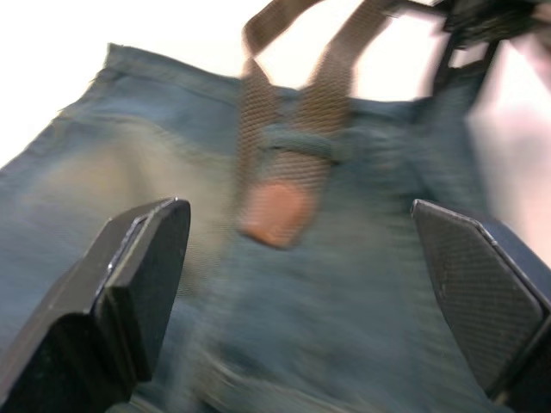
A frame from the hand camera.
Q: Could you check if the surface at (460,311) is closer to the camera than 3 centimetres?
A: no
Q: The surface at (496,346) is how far from the camera? A rough figure will do. Reply in plain English.
A: It's 7 centimetres away.
Q: The surface at (418,203) is how far from the surface at (292,222)? A rough figure will do. Reply in plain English.
A: 11 centimetres
Q: What's the range from the camera to the surface at (418,203)? A rough figure will do. Reply in plain English.
A: About 10 centimetres from the camera.
Q: What distance is the surface at (268,395) from the camera at? A rough figure will do. Reply in plain English.
A: The surface at (268,395) sits about 15 centimetres away.
